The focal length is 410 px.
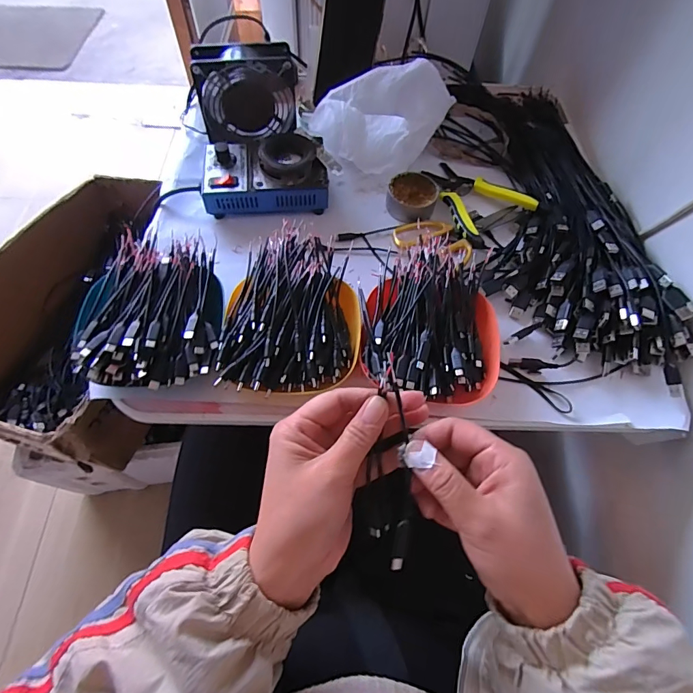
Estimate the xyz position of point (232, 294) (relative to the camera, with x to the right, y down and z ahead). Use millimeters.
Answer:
(-117, -54, 427)

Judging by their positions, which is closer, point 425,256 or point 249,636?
point 249,636

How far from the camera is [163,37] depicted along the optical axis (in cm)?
175.0

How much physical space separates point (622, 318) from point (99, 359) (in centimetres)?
50.8

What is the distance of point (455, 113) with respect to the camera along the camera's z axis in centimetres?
60.7

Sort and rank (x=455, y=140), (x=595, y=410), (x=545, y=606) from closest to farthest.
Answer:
(x=545, y=606) → (x=595, y=410) → (x=455, y=140)

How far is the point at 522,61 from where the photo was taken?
33.37 inches

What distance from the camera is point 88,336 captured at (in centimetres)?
38.1

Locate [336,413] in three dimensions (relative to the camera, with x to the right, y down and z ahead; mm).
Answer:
(-7, 45, 279)

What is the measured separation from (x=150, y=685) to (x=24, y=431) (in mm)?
388

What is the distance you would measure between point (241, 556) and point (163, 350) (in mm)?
210

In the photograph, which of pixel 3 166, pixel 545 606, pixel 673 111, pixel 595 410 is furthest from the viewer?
pixel 3 166

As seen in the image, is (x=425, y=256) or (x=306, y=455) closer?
(x=306, y=455)

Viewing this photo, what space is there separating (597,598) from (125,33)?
2.21 meters

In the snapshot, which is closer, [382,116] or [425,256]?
[425,256]

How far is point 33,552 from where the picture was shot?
2.553 ft

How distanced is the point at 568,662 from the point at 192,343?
35.6 cm

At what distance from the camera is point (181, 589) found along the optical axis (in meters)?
0.23

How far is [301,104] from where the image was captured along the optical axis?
60.1 centimetres

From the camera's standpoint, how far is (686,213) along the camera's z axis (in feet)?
1.45

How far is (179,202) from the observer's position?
1.725ft

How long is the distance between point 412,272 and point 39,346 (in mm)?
615

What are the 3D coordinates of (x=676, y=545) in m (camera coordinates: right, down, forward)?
(0.357, 0.215, 0.449)
